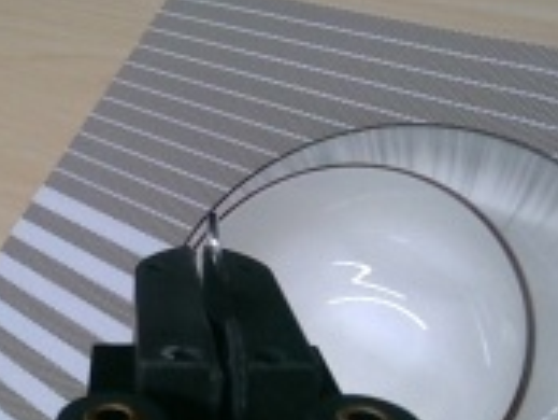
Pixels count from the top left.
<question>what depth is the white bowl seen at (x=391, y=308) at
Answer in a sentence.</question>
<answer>Along the camera's viewing axis, the white bowl seen at (x=391, y=308) is 271 millimeters out.</answer>
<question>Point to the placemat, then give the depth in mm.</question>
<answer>(x=343, y=66), 366 millimeters</answer>
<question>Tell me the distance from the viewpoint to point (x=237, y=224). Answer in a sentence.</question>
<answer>Point (x=237, y=224) has a depth from the camera of 255 millimeters.</answer>
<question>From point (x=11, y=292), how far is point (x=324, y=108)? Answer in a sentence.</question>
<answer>The straight-line distance between point (x=11, y=292) and point (x=324, y=108) is 188 millimeters.</answer>
